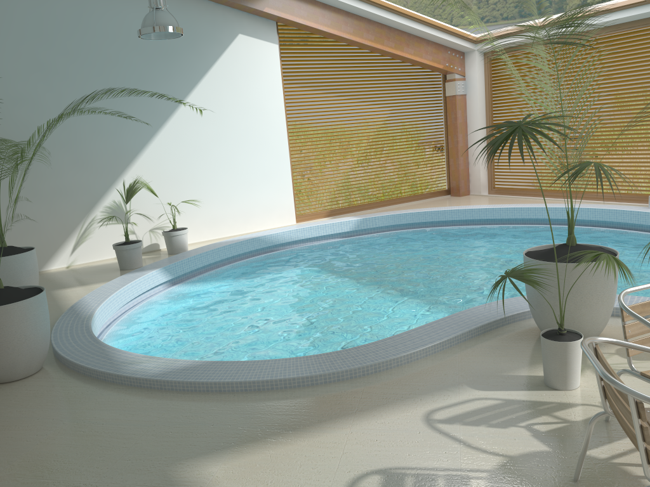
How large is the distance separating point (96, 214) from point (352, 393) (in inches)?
253

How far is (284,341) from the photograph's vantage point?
5447mm

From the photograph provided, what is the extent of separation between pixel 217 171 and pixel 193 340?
181 inches

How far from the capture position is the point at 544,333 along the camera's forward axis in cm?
360

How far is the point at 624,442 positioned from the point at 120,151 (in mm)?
7978

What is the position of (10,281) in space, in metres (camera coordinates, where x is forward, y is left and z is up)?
(6.34, 3.54, -0.43)

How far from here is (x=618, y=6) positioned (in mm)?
9011

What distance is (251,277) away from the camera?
805 cm

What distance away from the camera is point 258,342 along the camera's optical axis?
216 inches

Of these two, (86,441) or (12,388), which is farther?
(12,388)

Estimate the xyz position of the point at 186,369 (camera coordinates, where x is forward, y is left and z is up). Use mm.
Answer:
(4129, 1017, -924)

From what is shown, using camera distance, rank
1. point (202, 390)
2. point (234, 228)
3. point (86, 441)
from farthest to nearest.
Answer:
point (234, 228) → point (202, 390) → point (86, 441)

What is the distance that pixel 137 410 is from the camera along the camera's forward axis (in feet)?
12.2

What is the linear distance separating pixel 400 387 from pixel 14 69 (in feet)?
23.9

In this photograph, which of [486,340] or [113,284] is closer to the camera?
[486,340]

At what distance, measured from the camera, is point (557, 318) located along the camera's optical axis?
408 centimetres

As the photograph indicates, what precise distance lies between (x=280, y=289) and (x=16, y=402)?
3693 mm

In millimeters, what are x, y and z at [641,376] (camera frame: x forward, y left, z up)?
(2832, -1592, -672)

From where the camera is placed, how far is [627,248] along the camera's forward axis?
306 inches

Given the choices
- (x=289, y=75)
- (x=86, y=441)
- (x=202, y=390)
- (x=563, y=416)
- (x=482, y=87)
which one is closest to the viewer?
(x=563, y=416)

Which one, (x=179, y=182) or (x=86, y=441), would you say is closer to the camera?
(x=86, y=441)

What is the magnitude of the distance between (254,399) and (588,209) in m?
7.48

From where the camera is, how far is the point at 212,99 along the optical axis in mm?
9494
